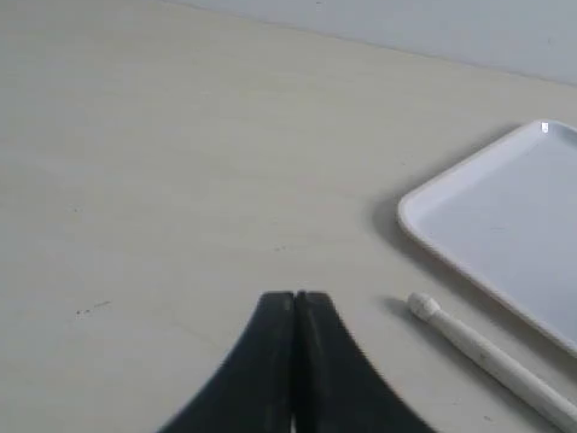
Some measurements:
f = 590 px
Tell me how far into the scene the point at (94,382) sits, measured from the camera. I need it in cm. roughly 29.1 centimeters
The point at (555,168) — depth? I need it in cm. roughly 50.5 centimeters
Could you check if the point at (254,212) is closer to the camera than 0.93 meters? yes
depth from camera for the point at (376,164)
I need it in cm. roughly 47.0 centimeters
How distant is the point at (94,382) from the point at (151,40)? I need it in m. roughly 0.377 meters
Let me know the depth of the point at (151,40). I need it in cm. roughly 57.0 centimeters
